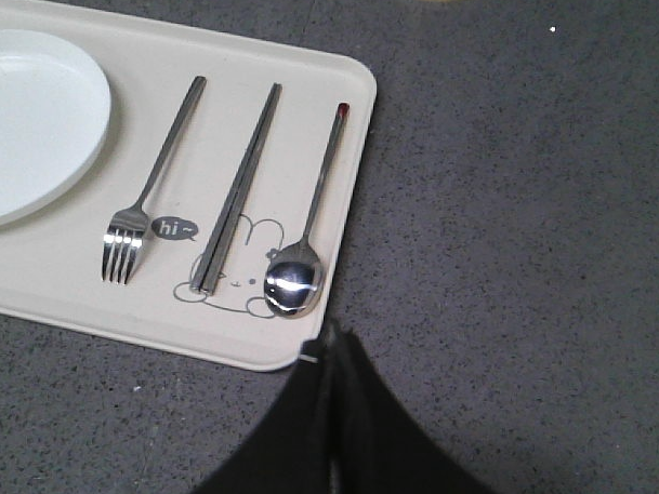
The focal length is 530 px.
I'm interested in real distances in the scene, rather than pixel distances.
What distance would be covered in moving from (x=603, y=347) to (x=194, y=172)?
0.294 m

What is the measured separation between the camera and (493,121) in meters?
0.421

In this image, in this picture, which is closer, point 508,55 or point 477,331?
point 477,331

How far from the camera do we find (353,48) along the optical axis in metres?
0.454

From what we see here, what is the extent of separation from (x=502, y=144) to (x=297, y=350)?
226mm

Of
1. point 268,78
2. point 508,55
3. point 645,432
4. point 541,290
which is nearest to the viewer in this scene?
point 645,432

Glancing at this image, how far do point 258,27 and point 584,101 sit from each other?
28.0cm

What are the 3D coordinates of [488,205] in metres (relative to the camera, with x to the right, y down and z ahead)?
(0.113, -0.029, 0.381)

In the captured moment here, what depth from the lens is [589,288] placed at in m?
0.353

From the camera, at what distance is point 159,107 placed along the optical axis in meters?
0.410

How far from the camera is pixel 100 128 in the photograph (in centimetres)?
37.1

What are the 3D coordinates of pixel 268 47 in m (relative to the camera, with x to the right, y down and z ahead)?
(-0.049, -0.163, 0.432)

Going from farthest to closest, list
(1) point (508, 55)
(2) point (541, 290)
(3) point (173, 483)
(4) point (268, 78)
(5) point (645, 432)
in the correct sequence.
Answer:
(1) point (508, 55), (4) point (268, 78), (2) point (541, 290), (5) point (645, 432), (3) point (173, 483)

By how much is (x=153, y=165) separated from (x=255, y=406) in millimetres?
189

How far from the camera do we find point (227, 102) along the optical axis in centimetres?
41.5

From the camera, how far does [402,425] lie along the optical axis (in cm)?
8.0

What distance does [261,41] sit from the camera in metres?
0.431

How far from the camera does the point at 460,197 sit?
0.384 meters

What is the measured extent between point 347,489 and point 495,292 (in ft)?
0.945

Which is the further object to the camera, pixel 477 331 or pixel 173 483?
pixel 477 331

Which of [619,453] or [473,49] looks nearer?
[619,453]

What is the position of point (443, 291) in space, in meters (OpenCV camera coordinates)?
(0.074, 0.029, 0.347)

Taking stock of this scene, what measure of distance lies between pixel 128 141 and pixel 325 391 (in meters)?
0.352
